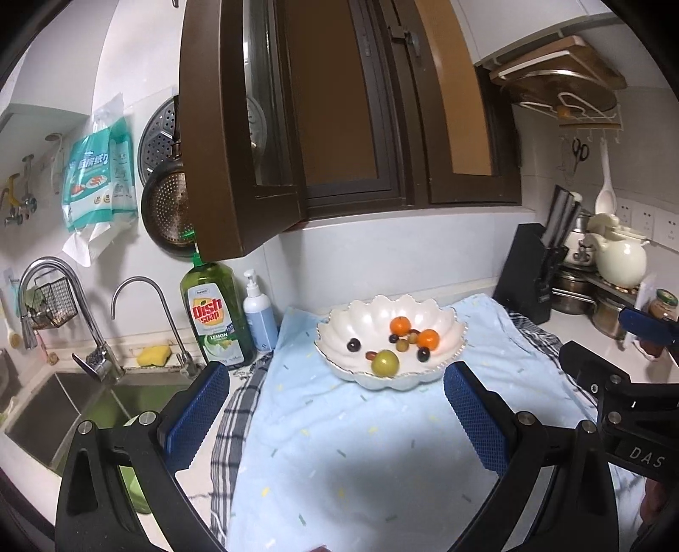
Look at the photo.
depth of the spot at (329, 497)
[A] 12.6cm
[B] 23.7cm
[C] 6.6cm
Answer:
[B] 23.7cm
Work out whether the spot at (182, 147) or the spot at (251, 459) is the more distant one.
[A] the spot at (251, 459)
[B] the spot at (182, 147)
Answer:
[A] the spot at (251, 459)
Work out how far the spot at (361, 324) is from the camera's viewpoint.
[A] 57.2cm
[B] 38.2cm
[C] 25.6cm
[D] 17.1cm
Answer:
[A] 57.2cm
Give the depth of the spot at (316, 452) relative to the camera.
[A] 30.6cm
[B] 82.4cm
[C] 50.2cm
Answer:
[A] 30.6cm
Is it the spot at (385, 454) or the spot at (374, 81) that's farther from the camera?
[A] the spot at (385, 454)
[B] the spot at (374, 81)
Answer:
[B] the spot at (374, 81)
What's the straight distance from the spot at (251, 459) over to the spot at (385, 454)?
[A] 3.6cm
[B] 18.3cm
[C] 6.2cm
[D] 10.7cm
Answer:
[B] 18.3cm
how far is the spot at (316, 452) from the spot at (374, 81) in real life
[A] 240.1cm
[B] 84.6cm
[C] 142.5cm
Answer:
[B] 84.6cm
